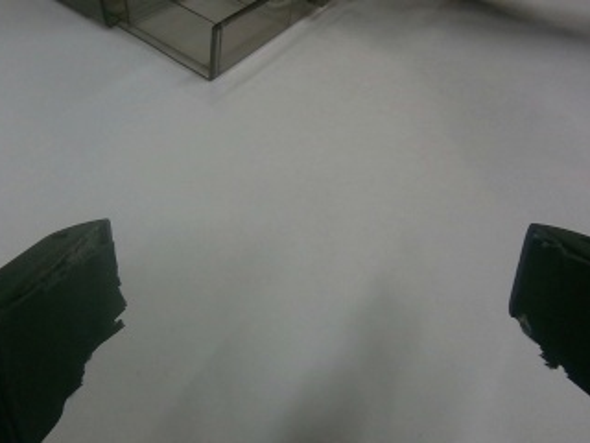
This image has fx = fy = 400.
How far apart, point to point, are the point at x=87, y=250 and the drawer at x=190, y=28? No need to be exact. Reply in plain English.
I get 16 cm.
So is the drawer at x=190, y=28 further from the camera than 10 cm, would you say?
yes
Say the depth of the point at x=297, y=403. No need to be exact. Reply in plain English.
It's roughly 13 cm from the lens.
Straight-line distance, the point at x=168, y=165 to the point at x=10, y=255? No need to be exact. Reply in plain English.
That's roughly 7 cm.
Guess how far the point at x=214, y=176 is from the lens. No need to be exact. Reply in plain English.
It's about 18 cm away.
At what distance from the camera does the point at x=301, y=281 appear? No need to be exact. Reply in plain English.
About 15 cm.
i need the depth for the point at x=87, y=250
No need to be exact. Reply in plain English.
Somewhere near 7 cm.
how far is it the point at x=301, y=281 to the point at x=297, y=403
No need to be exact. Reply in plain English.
approx 4 cm
